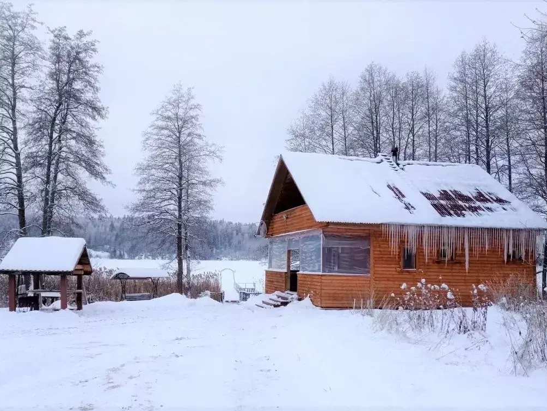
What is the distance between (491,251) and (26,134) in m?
19.7

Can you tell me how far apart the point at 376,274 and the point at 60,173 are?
46.1ft

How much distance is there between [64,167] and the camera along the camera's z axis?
790 inches

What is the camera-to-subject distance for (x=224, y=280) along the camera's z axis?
4623 cm

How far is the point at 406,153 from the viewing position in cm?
3071

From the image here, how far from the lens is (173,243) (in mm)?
24798

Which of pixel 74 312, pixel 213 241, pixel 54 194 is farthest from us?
pixel 213 241

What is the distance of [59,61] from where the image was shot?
19935 mm

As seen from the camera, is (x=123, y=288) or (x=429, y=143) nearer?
(x=123, y=288)

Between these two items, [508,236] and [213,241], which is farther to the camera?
[213,241]

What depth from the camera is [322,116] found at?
29.5 m

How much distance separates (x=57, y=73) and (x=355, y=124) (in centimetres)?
1746

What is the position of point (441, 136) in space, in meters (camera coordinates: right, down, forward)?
(10.84, -4.47, 29.03)

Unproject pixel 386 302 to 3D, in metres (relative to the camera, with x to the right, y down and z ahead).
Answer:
(3.92, 3.35, 15.61)

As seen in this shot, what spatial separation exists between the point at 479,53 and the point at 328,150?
34.8ft

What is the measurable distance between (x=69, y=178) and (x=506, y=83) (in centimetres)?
2336

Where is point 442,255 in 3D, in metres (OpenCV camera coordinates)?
(6.29, 1.86, 16.79)

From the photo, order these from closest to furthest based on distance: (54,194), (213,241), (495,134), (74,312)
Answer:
1. (74,312)
2. (54,194)
3. (495,134)
4. (213,241)

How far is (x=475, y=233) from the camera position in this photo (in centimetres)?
1670

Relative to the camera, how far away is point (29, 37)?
19344 mm

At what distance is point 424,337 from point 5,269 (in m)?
12.4

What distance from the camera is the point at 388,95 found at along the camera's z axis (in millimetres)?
29867

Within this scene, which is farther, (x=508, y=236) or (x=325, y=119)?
(x=325, y=119)
